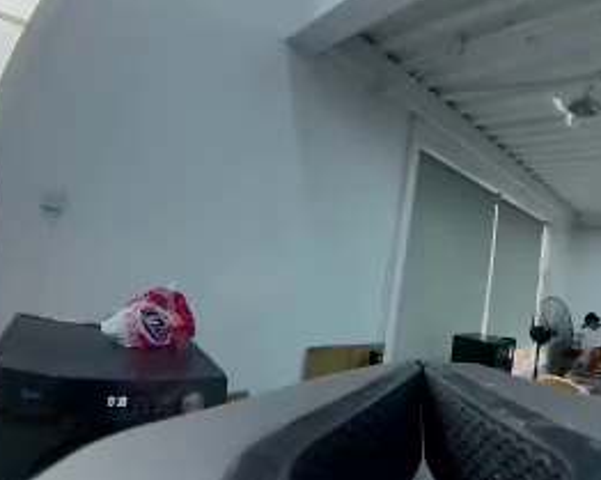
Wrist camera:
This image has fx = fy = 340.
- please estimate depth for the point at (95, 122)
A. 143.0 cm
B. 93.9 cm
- A
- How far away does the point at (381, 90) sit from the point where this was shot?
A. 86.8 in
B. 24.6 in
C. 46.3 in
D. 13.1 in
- A
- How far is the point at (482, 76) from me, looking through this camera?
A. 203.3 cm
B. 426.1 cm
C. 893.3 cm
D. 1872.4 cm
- A
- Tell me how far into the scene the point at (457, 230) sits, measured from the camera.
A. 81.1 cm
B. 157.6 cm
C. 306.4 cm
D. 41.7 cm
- C
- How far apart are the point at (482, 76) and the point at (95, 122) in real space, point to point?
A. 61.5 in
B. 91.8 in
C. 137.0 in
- B
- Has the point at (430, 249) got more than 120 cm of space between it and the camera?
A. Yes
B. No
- A
